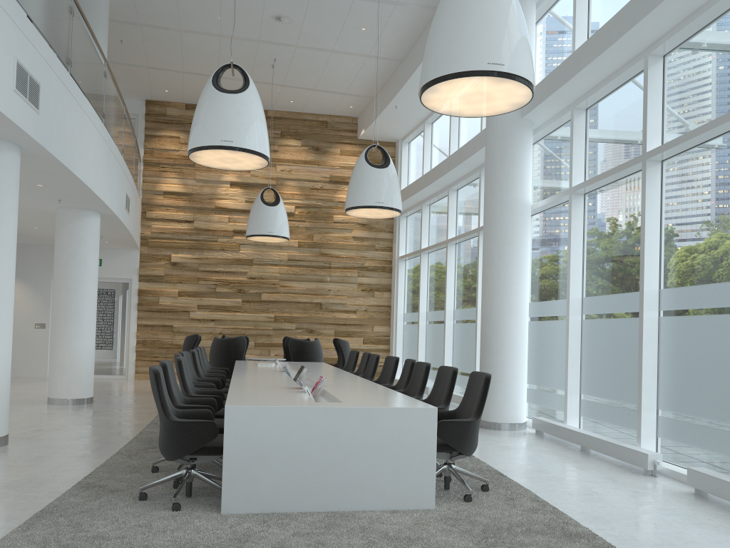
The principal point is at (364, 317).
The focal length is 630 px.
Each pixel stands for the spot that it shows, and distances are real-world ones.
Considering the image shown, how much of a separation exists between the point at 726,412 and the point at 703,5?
3623 mm

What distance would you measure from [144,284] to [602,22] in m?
11.3

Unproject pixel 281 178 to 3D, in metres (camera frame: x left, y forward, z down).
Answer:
(2.07, 15.63, -3.44)

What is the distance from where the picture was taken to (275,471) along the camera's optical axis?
433 centimetres

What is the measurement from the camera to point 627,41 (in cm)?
639

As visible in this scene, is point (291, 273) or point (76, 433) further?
point (291, 273)

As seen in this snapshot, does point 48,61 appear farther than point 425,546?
Yes

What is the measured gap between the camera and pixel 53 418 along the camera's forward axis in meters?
8.45

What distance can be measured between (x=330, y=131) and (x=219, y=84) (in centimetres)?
943

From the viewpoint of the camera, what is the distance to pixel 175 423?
4.33 metres

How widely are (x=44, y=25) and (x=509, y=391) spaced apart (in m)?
6.99

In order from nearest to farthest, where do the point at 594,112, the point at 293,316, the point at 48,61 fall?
the point at 48,61
the point at 594,112
the point at 293,316

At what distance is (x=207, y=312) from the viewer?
50.2 feet

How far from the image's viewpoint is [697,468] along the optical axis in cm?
532

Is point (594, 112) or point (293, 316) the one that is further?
point (293, 316)

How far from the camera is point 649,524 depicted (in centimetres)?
436

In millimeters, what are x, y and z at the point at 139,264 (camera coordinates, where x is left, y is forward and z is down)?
(5382, 15080, -1274)

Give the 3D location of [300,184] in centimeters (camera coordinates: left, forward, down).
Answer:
(160, 1570, -331)

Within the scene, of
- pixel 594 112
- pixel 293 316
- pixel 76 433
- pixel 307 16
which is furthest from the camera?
pixel 293 316

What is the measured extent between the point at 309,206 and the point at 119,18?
5.96 meters

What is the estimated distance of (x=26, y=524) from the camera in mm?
3908

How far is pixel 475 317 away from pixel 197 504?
7.96 meters

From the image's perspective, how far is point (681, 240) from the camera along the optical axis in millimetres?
6128
